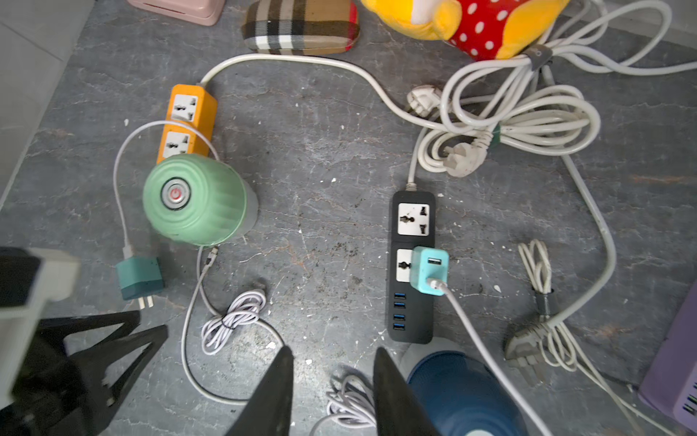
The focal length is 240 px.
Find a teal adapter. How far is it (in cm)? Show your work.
Pixel: (430, 270)
Opposite edges: (426, 293), (431, 248)
Span in the image = √((431 - 426)² + (293 - 248)²) = 45 px
Physical span ≈ 4.0 cm
Depth = focal length × physical span / span in the image = 240 × 4.0 / 45 = 21.3 cm
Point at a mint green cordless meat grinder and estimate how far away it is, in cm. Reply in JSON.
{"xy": [194, 200], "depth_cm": 22.1}
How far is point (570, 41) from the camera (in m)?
0.276
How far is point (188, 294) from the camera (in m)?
0.331
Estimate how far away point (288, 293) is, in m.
0.317
